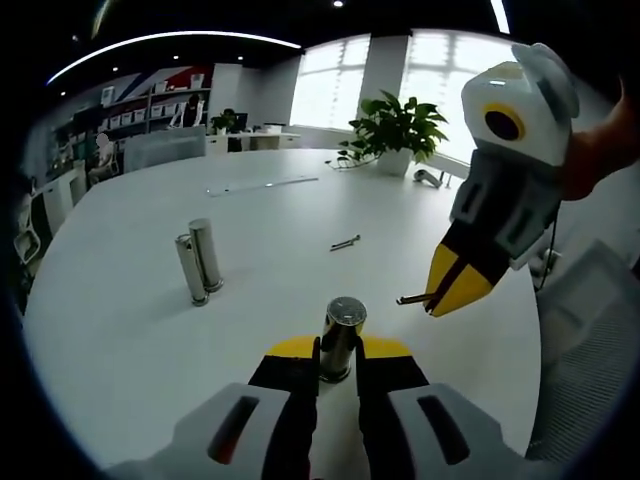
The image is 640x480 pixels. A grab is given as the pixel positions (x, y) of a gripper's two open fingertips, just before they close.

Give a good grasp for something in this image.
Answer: [[169, 266], [229, 252]]

